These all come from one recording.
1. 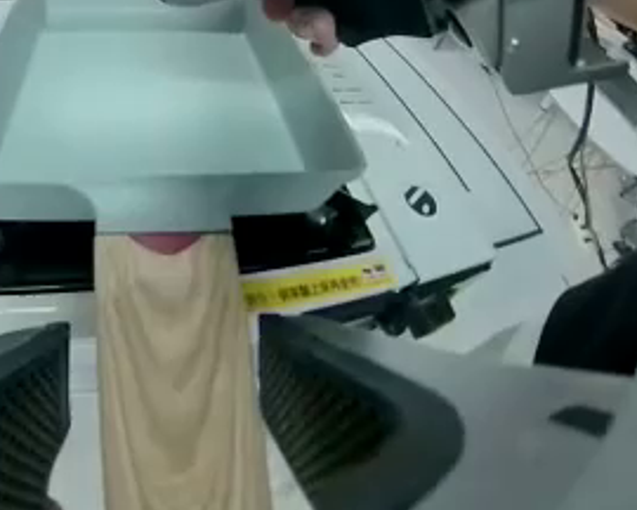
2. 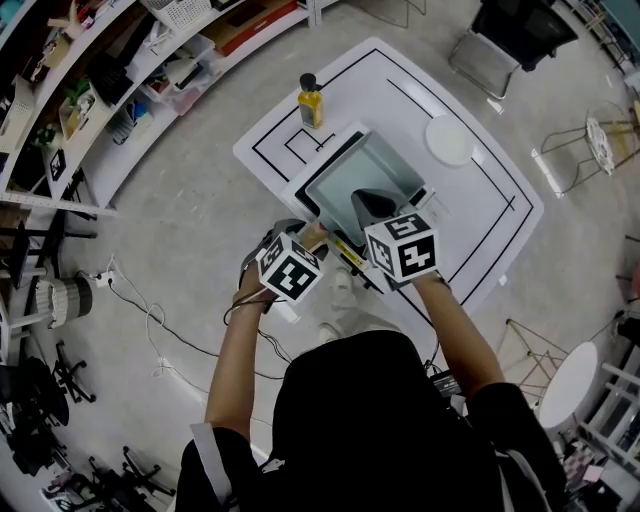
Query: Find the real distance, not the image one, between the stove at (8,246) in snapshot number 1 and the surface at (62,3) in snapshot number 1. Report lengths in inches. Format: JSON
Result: {"estimate_in": 7.2}
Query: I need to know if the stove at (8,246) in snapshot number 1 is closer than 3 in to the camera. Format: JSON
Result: {"estimate": false}
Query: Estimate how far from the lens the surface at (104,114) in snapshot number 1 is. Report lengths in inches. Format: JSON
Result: {"estimate_in": 5.8}
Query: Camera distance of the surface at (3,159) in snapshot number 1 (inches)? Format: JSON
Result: {"estimate_in": 4.4}
